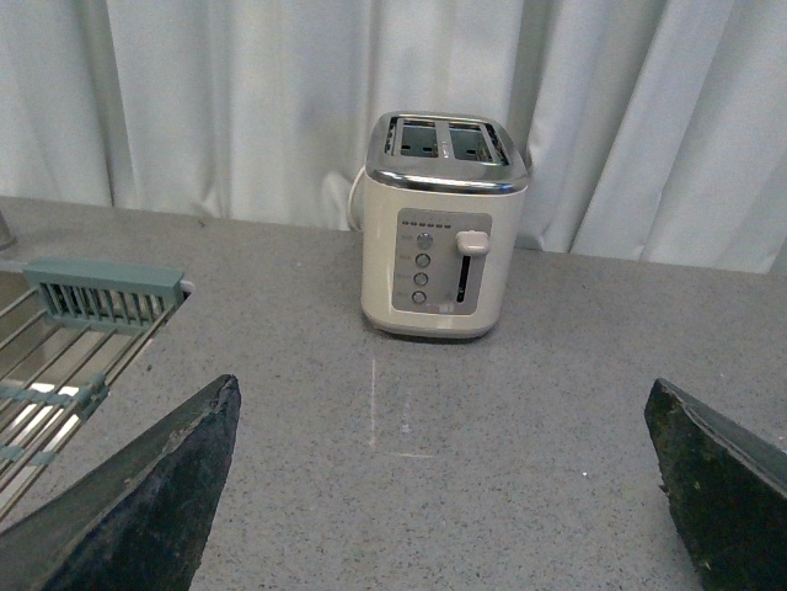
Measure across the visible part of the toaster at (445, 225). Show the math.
Actual size ≈ 14.1 cm
Opposite edges: (363, 217), (515, 233)
Size in pixels = √((515 - 363)² + (233 - 217)²) = 153 px
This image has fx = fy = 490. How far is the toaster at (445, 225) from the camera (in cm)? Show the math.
Distance from the camera = focal length × actual size / size in pixels = 490 × 14.1 / 153 = 45.2 cm
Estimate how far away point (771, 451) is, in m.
0.076
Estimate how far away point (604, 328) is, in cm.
56.8
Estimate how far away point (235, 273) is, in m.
0.626
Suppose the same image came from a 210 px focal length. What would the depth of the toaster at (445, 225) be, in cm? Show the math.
Distance from the camera = focal length × actual size / size in pixels = 210 × 14.1 / 153 = 19.4 cm
